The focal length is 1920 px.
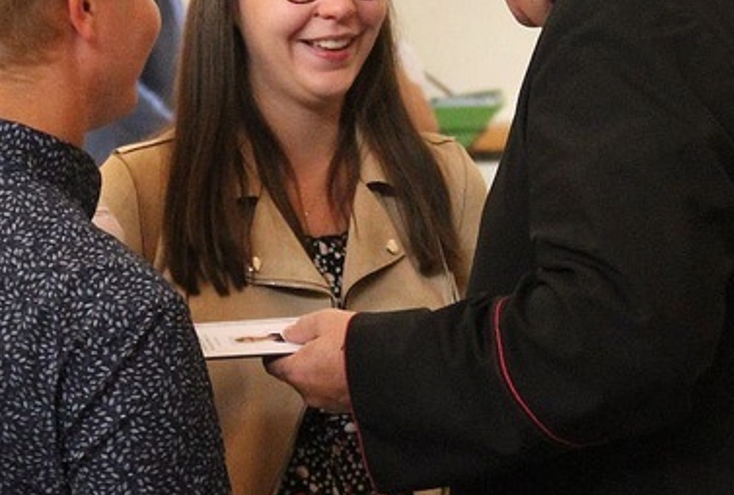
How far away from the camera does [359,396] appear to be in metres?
2.05

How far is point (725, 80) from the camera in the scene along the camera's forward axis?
1875 millimetres

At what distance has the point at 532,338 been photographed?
187cm

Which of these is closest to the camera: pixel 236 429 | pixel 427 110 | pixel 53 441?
pixel 53 441

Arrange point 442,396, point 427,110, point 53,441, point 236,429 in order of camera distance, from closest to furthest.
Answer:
1. point 53,441
2. point 442,396
3. point 236,429
4. point 427,110

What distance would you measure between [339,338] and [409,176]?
0.72m

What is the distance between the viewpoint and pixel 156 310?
1612mm

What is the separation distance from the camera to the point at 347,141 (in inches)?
111

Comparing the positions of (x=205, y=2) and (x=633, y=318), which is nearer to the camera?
(x=633, y=318)

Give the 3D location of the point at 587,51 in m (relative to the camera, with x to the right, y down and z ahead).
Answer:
(0.22, -0.19, 1.88)

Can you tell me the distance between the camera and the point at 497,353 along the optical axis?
192cm

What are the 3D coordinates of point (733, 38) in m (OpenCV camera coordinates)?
(0.36, -0.21, 1.91)

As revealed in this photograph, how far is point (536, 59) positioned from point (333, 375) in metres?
0.41

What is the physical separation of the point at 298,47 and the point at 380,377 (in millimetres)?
804

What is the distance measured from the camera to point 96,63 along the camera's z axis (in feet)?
5.80

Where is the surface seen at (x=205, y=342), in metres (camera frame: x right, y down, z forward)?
(-0.18, 0.10, 2.13)

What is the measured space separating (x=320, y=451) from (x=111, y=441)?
1012 millimetres

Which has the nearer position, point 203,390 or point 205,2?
point 203,390

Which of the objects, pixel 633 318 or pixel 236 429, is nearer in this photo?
pixel 633 318

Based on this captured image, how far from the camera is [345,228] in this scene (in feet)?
8.99

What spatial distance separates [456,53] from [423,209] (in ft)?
17.5

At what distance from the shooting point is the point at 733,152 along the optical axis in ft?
6.10

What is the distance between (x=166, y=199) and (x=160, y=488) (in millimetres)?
1126
